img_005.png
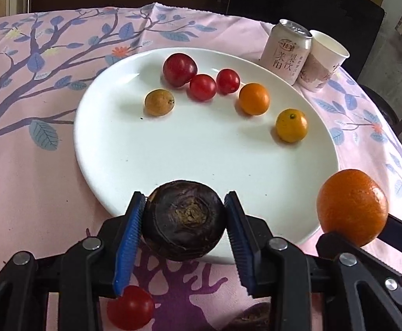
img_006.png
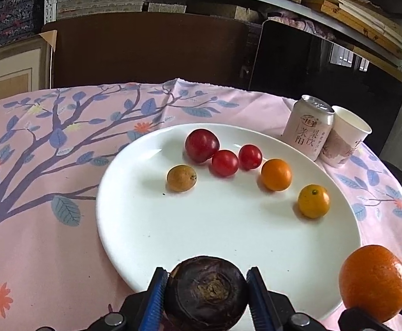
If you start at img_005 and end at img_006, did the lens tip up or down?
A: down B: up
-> B
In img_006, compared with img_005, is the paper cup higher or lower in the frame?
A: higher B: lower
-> B
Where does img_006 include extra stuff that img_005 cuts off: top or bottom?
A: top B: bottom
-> A
